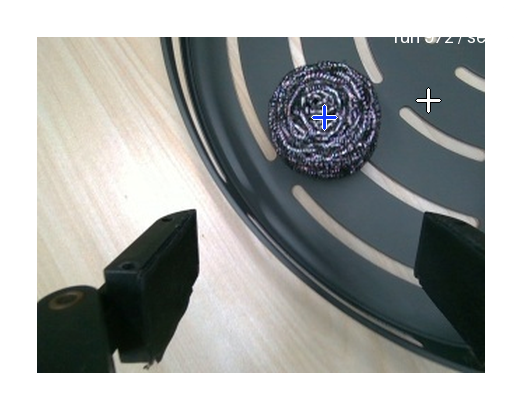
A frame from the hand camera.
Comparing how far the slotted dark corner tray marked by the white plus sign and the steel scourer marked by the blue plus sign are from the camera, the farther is the slotted dark corner tray.
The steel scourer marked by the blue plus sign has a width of 55 mm.
